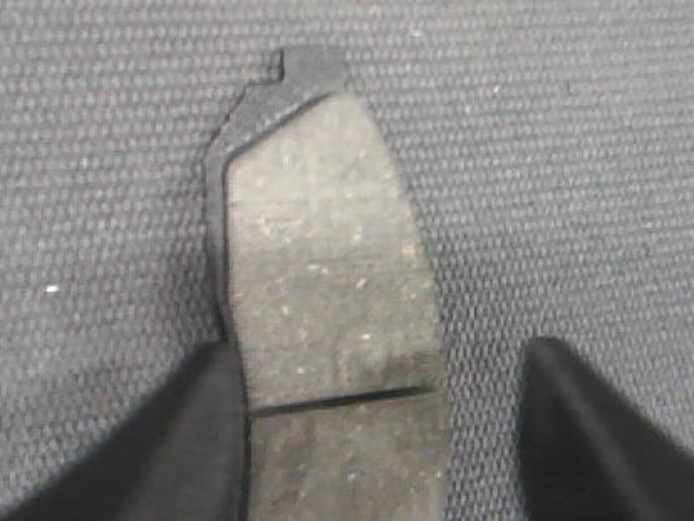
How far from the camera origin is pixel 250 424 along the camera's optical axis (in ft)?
0.44

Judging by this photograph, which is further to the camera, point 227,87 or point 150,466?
point 227,87

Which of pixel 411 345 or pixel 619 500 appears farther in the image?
pixel 411 345

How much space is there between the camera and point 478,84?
0.496 ft

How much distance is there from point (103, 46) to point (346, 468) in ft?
0.26

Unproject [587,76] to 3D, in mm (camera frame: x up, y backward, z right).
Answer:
(36, -156, 47)

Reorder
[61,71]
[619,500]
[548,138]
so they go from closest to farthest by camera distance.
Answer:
[619,500]
[61,71]
[548,138]

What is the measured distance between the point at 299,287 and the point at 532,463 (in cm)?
4.4

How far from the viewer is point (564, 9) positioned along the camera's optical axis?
15.2 centimetres

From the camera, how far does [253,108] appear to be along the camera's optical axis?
13.2cm

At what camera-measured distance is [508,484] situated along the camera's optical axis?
167 mm

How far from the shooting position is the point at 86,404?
0.14 meters

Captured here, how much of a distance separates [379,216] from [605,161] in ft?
0.18

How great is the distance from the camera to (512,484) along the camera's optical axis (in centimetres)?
16.8

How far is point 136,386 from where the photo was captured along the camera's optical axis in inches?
5.75

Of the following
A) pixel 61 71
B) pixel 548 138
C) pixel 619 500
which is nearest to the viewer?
pixel 619 500

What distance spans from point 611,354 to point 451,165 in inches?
2.05

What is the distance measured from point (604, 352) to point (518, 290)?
0.077 ft

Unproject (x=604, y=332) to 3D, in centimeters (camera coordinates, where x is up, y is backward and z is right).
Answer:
(-1.4, -16.6, 5.2)

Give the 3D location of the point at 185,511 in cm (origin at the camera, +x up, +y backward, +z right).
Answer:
(-2.6, -9.0, -1.7)

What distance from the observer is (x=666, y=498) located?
7.9 cm
